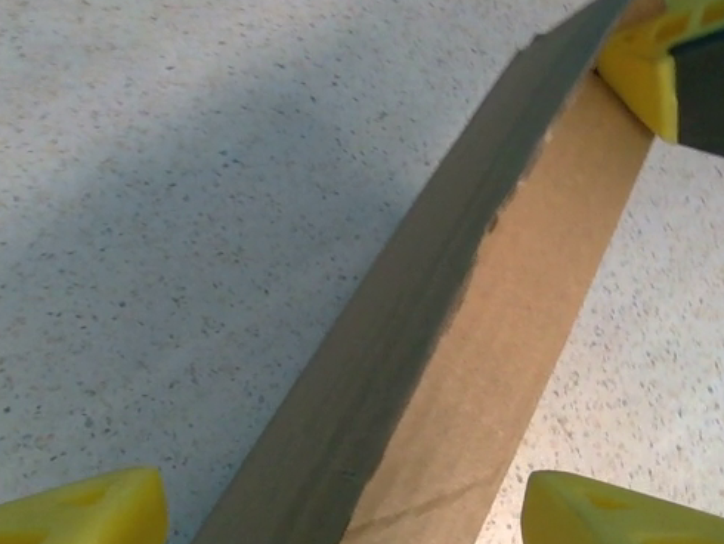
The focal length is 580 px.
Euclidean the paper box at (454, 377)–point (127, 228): 9.2 inches.
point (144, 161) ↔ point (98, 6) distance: 4.7 inches.
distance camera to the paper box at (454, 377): 5.9 inches.
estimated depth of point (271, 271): 12.8 inches.
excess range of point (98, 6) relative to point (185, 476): 3.6 inches.
